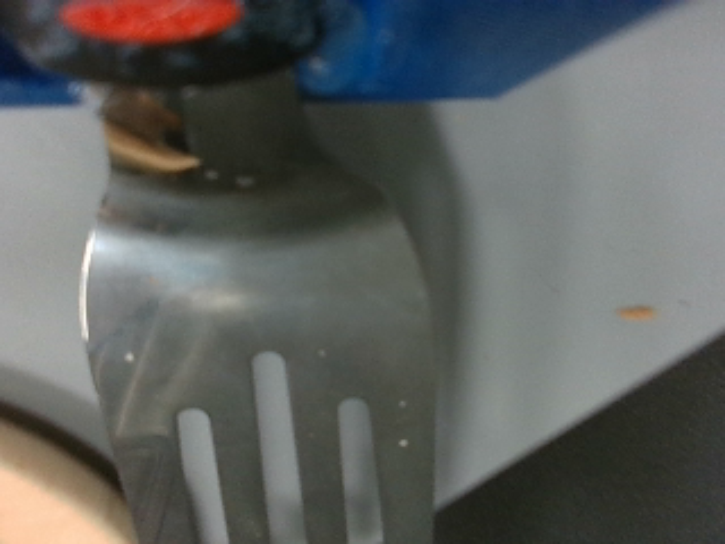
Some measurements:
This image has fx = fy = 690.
Pixel column 542, row 488 appears at a camera distance of fifteen centimetres.
Along the camera's viewing axis, pixel column 12, row 189 is ten centimetres out.
The distance from the camera to pixel column 513, row 223 is eleven centimetres.
